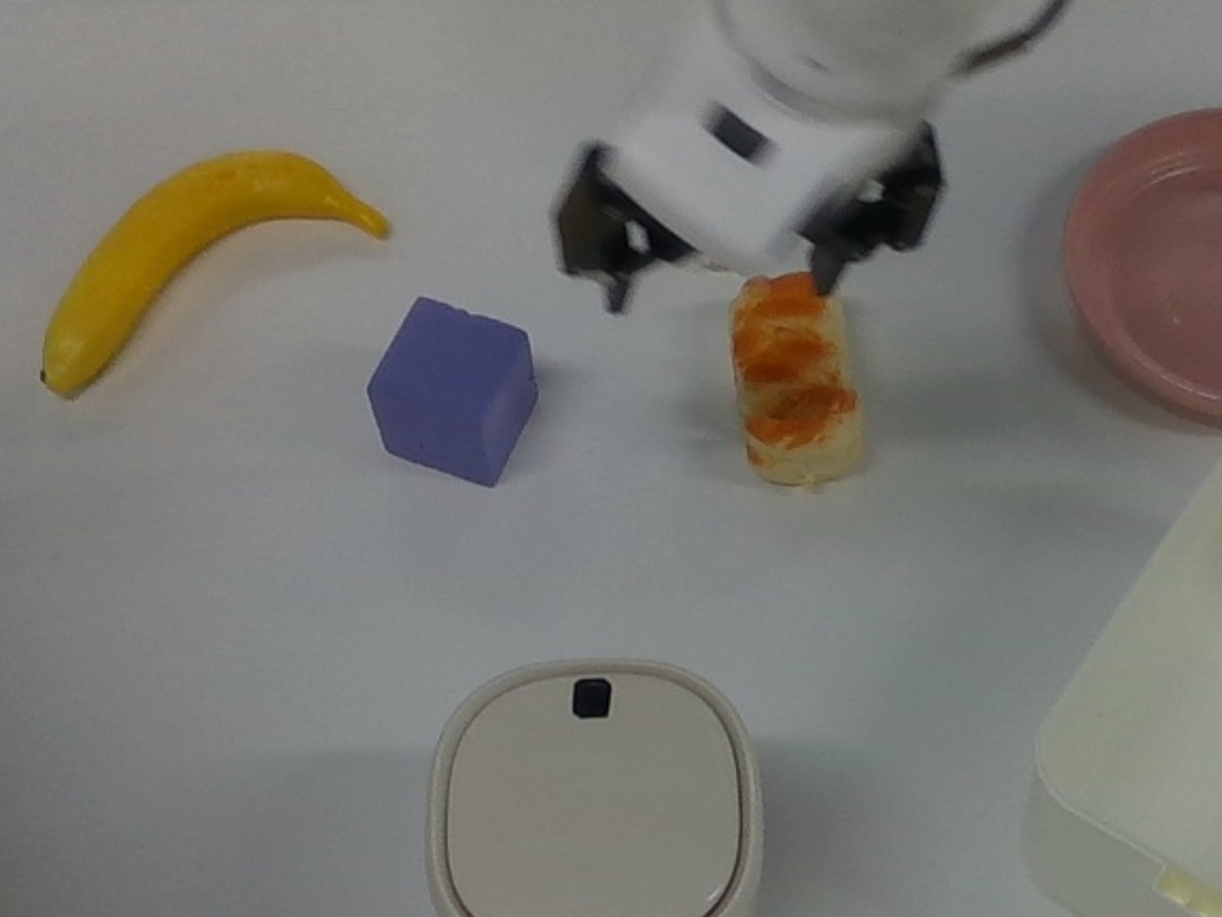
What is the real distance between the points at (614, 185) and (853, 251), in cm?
12.4
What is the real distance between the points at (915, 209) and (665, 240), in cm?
10.2
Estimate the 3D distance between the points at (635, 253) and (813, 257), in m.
0.104
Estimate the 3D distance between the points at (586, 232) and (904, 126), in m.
0.156
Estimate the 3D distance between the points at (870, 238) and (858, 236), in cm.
1.7
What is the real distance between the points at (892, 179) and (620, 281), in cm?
11.9
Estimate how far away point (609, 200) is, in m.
0.705
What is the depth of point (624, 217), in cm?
71.6
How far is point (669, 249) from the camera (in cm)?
74.1
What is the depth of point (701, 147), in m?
0.608
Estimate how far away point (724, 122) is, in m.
0.609
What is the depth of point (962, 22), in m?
0.568
